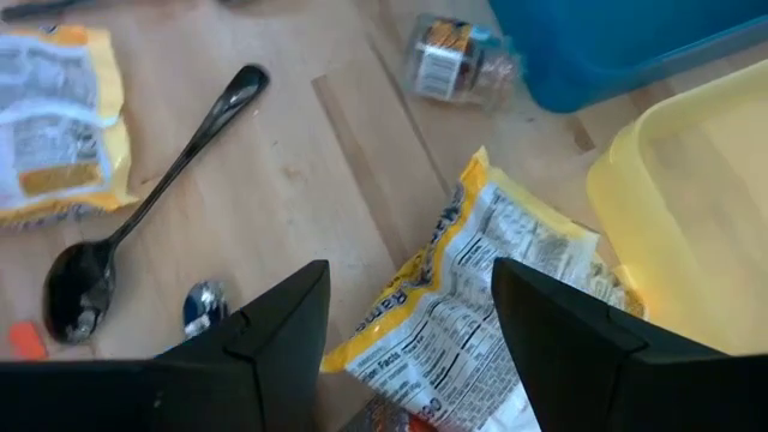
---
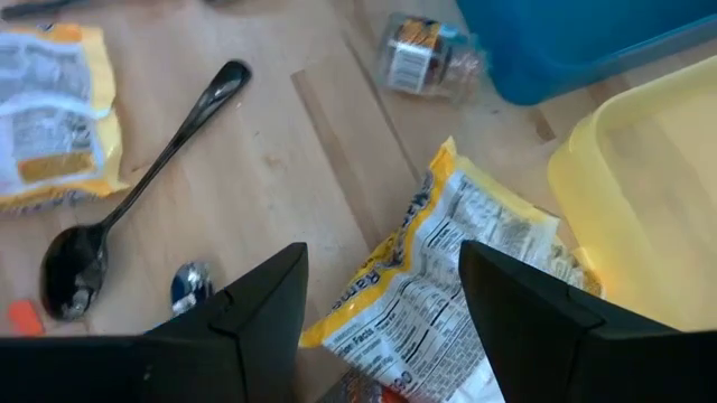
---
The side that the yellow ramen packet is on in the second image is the left.
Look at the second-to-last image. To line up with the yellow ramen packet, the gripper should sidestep left.
